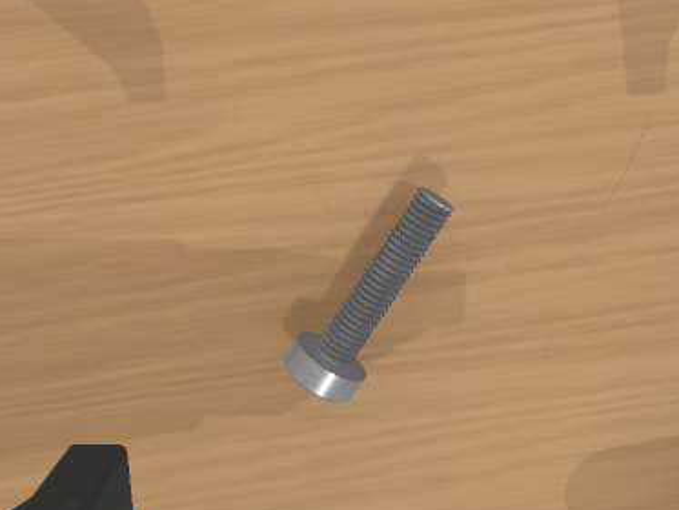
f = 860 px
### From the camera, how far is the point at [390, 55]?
approx. 196 mm

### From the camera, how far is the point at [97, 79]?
approx. 201 mm

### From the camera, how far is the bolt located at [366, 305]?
approx. 199 mm

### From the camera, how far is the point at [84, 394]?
approx. 223 mm

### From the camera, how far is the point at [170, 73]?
approx. 200 mm

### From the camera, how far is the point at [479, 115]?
approx. 199 mm

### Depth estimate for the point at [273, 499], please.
approx. 229 mm

